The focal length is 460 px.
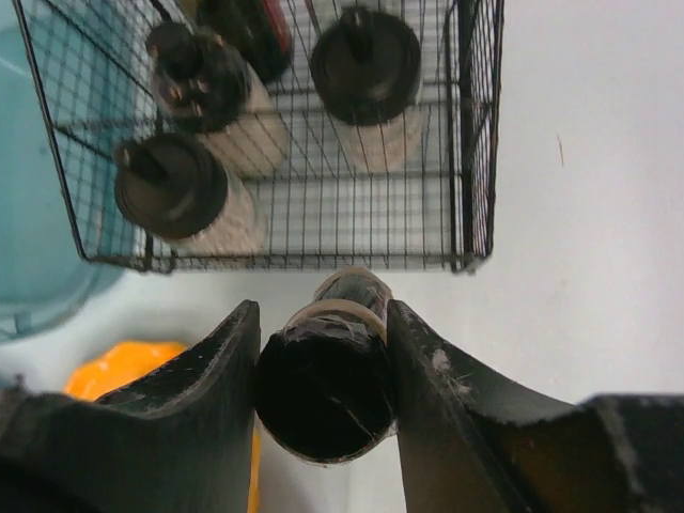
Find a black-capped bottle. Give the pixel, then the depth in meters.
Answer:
[325, 389], 0.121 meters

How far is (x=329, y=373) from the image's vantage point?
0.121m

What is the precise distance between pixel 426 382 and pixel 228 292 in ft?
1.068

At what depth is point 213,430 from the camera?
0.081 metres

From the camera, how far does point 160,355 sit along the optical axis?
14.78 inches

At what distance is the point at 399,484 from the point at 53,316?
289mm

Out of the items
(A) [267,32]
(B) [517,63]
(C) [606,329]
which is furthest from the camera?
(B) [517,63]

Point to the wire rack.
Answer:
(299, 229)

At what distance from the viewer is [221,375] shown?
0.088 m

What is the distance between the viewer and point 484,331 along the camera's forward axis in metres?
0.361

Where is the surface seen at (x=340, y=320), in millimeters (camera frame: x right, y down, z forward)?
(-1, 18, 131)

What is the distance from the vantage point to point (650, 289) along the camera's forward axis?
34.9 centimetres

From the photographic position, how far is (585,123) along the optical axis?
37.4 cm

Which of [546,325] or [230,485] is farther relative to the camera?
[546,325]

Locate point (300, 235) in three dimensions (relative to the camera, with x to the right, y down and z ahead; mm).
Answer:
(-36, -18, 394)

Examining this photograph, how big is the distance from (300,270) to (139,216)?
15.7 cm

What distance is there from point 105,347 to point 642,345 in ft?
1.442

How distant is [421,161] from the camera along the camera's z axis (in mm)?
386

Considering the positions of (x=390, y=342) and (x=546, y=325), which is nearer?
(x=390, y=342)
